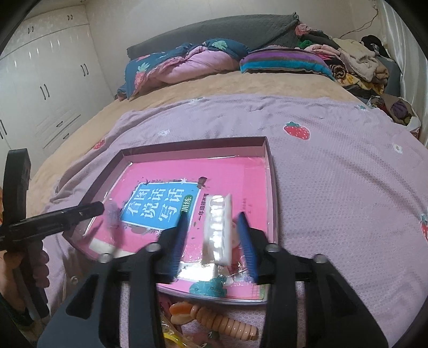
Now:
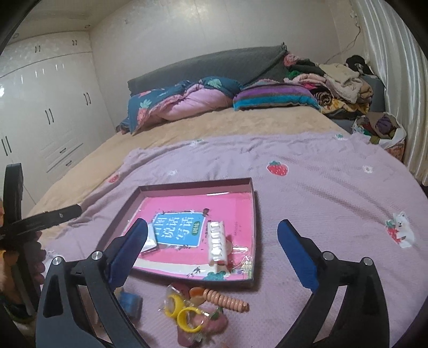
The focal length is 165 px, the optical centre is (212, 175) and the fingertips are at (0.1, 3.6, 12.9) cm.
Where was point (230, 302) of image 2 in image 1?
[230, 328]
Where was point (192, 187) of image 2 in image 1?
[186, 149]
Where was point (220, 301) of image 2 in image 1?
[217, 325]
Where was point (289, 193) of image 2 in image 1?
[315, 164]
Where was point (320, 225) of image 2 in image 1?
[357, 214]
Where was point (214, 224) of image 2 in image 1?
[217, 200]
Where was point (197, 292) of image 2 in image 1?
[181, 310]
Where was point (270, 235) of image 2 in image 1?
[294, 223]
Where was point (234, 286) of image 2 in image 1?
[239, 305]
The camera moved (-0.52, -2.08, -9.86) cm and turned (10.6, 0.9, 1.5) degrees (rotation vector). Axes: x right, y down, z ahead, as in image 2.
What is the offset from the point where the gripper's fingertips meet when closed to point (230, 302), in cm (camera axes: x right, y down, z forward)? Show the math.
Same point in image 1: (230, 328)
Lens distortion: too large to triangulate
Depth ≈ 16.8 cm
Right of the camera ≈ 2.3 cm
Down from the camera ≈ 16.6 cm
From the fingertips = (right, down, depth) − fingertips = (2.3, 16.6, 16.8) − (0.1, 3.6, 12.9) = (2.2, 13.0, 3.9) cm
Between the fingers? no
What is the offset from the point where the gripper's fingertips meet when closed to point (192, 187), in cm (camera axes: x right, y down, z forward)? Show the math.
Same point in image 1: (186, 149)
Lens distortion: small
Without the rotation = (186, 149) rotated by (-10.6, -0.9, -1.5) degrees = (183, 180)
Parallax in x = 183 − 192 = -9 px, too small to triangulate
Depth ≈ 39.3 cm
Right of the camera = (x − centre x) × depth ÷ focal length = (192 − 212) × 39.3 ÷ 165 = -4.8 cm
Down from the camera = (y − centre y) × depth ÷ focal length = (187 − 175) × 39.3 ÷ 165 = 2.9 cm
From the fingertips = (right, down, depth) − fingertips = (-4.8, 2.9, 39.3) − (0.1, 3.6, 12.9) = (-4.9, -0.7, 26.4) cm
Between the fingers? no
